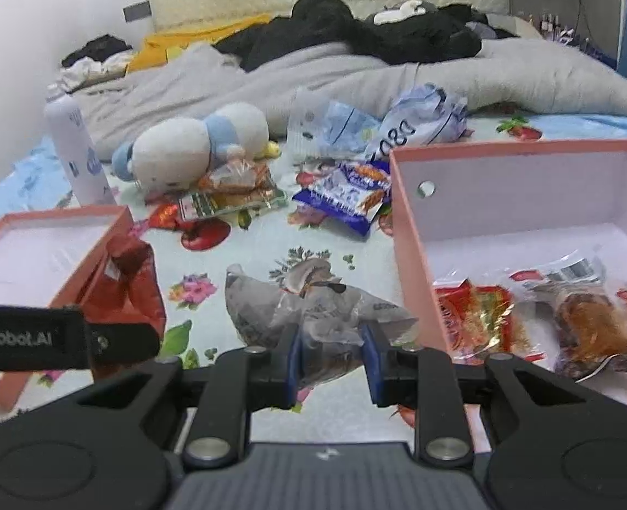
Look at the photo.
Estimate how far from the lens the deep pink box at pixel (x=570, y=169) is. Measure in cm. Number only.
38.4

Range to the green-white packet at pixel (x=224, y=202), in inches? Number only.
21.3

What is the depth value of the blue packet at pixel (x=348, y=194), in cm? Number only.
50.4

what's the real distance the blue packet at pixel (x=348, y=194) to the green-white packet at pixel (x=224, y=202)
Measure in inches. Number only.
6.6

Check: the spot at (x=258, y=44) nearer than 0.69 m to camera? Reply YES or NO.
NO.

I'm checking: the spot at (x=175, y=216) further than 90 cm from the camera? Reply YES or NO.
NO.

